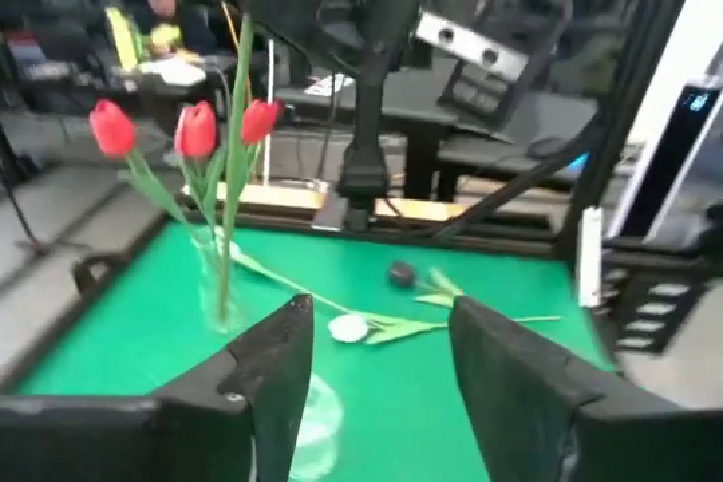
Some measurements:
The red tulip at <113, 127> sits 36.2 centimeters from the gripper's fingertips.
